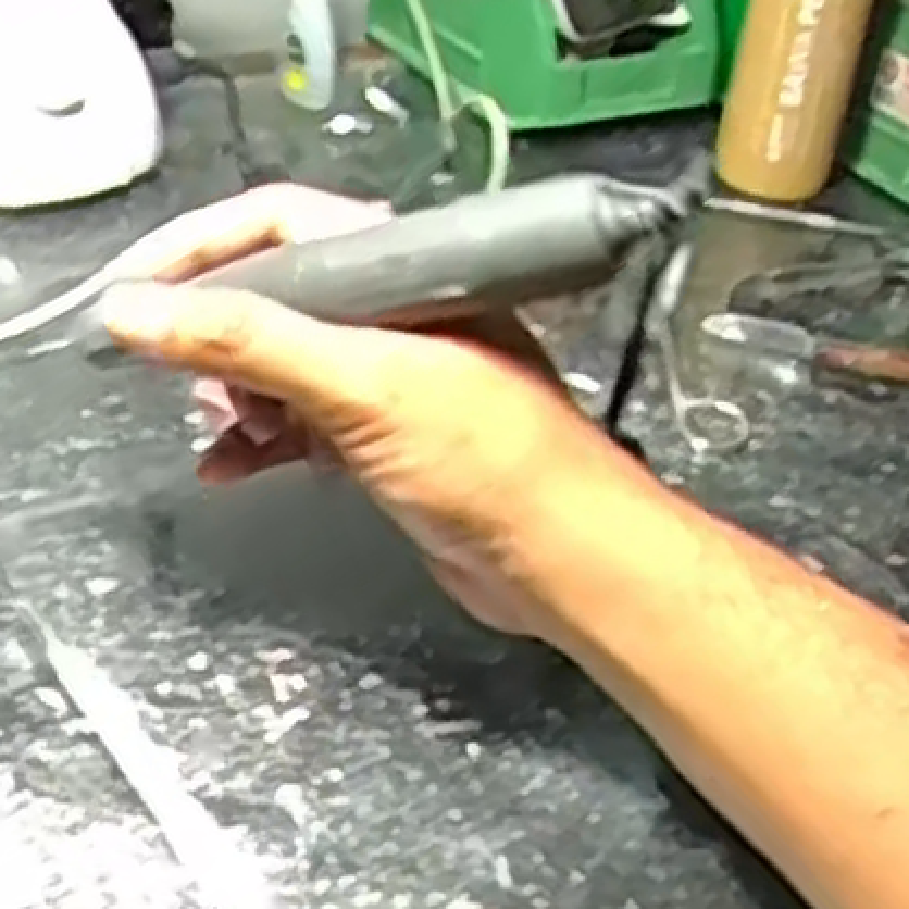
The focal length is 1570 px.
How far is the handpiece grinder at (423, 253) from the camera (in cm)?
37.4
